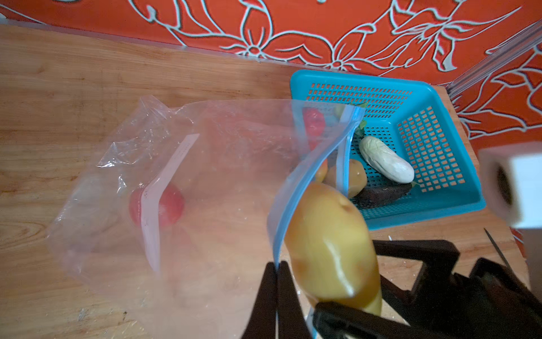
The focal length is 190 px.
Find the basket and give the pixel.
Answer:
[351,78]

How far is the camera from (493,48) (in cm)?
54.3

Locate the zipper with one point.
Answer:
(293, 188)

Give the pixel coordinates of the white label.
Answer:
[161,186]

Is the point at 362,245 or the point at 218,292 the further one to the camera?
the point at 218,292

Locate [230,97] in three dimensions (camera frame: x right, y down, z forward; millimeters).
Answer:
(-96, -132, 408)

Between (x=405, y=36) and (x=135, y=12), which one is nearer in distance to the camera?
(x=135, y=12)

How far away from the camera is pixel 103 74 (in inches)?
13.91

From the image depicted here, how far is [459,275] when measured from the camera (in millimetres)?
136

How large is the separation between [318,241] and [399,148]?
18.63 inches

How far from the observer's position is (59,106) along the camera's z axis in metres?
0.316

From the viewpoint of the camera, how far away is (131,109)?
1.135 ft

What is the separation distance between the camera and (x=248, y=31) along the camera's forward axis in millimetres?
430

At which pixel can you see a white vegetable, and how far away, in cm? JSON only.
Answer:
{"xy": [387, 158], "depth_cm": 39.5}

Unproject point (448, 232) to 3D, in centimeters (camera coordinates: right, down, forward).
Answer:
(39.6, 15.0, 43.4)

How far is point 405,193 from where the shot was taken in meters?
0.406

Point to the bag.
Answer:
(205,164)

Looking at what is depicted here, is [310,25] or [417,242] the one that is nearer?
[417,242]

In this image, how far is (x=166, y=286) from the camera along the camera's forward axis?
274 mm

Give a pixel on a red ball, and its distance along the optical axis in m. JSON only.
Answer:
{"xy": [170, 205], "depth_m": 0.301}

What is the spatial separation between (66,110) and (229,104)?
26.8 cm

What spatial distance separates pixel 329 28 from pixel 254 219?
1.416ft

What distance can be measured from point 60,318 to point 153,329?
0.358 feet
